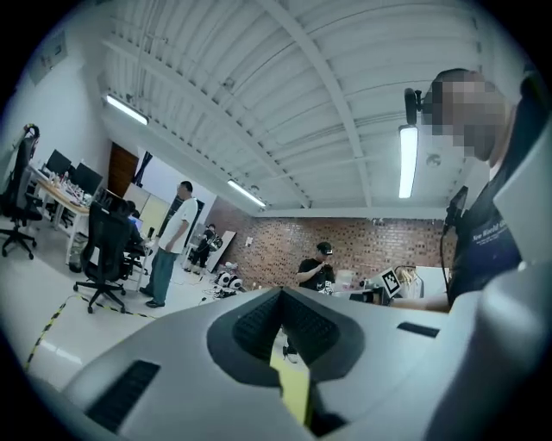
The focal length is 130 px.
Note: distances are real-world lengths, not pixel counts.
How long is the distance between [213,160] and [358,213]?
3.647m

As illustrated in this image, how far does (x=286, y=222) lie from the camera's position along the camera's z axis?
12.346ft

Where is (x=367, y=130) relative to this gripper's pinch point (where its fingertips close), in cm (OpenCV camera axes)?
(115.7, -124.3, 117.1)

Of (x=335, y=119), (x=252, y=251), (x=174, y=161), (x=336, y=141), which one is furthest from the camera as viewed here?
(x=252, y=251)

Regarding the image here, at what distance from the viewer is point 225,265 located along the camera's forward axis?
4.188 metres

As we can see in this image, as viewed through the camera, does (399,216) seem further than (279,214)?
No

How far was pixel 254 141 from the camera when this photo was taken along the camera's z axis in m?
2.065

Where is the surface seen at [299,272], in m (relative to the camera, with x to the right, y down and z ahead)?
(0.286, 0.658, 1.620)

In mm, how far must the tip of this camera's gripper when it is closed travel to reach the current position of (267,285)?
3517

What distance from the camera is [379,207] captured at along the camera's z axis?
2.320 metres

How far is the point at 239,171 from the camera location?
10.245ft

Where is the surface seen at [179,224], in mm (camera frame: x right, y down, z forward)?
(-1217, 27, 1404)

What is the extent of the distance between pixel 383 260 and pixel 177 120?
15.570 feet

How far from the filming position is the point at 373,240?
85.31 inches

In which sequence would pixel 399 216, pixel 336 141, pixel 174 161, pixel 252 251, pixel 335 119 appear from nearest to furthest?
pixel 335 119, pixel 336 141, pixel 399 216, pixel 174 161, pixel 252 251

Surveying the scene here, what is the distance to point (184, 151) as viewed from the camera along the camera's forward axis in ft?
8.129

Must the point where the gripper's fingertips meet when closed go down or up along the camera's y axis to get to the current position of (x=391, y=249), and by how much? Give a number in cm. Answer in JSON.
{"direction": "down", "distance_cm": 43.6}

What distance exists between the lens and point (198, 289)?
2.427 meters

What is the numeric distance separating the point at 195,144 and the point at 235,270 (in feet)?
12.865

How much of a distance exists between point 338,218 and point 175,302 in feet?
11.526

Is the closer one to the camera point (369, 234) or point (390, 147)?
point (390, 147)

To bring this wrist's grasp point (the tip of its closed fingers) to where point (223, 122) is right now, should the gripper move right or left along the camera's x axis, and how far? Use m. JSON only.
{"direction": "left", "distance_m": 0.829}

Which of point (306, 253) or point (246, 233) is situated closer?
point (306, 253)

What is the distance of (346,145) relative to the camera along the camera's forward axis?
1.630m

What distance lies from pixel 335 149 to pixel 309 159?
0.502 meters

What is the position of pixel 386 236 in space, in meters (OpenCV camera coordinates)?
(2.044, 0.268, 2.023)

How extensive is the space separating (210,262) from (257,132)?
4.799 meters
